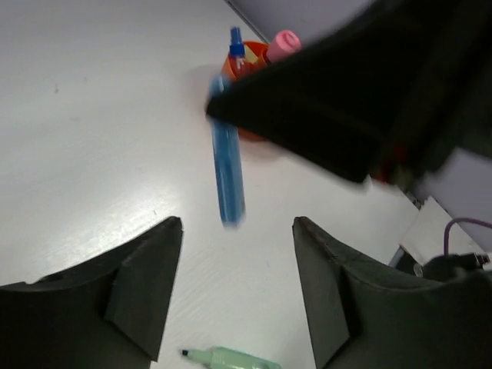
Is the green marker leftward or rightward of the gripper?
left
